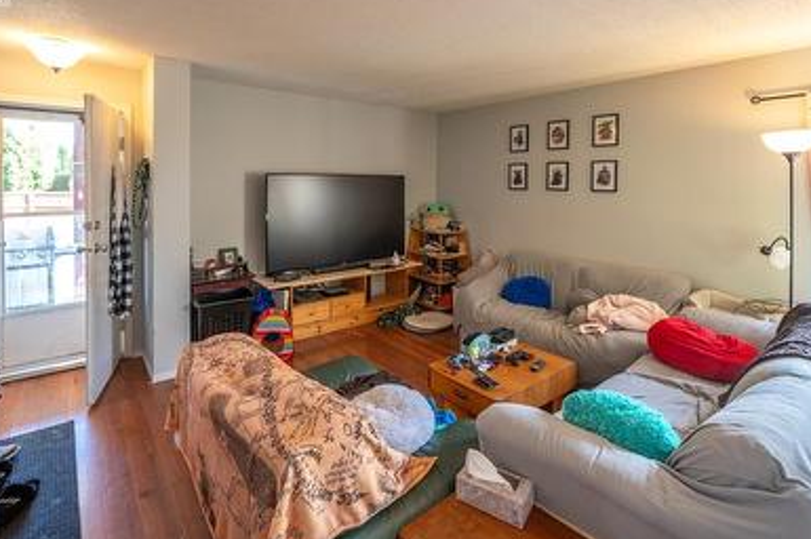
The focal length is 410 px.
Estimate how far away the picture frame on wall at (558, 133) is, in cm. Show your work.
Opposite edges: (558, 119), (558, 150)
Real size ≈ 29.3 cm
Size in the image = 150 − 119 = 31 px
Depth = focal length × real size ÷ size in the image = 410 × 29.3 ÷ 31 = 387.5 cm
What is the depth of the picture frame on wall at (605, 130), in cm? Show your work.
Opposite edges: (605, 113), (605, 147)
Real size ≈ 29.3 cm
Size in the image = 147 − 113 = 34 px
Depth = focal length × real size ÷ size in the image = 410 × 29.3 ÷ 34 = 353.3 cm
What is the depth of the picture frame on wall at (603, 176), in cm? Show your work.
Opposite edges: (603, 159), (603, 192)
Real size ≈ 28.8 cm
Size in the image = 192 − 159 = 33 px
Depth = focal length × real size ÷ size in the image = 410 × 28.8 ÷ 33 = 357.8 cm
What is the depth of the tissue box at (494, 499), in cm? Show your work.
Opposite edges: (456, 477), (532, 508)
Real size ≈ 23.4 cm
Size in the image = √((532 − 456)² + (508 − 477)²) = 82 px
Depth = focal length × real size ÷ size in the image = 410 × 23.4 ÷ 82 = 117.0 cm
